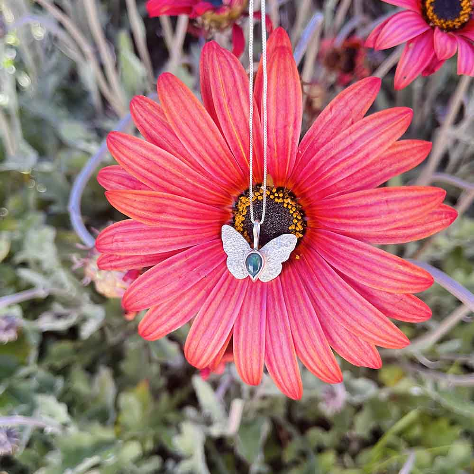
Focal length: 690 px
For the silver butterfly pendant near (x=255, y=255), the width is 1.5 centimeters.
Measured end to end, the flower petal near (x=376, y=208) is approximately 3.1 centimeters.
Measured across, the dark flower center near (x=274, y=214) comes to 1.8 centimeters.
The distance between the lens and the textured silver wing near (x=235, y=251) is 16.4 centimeters.
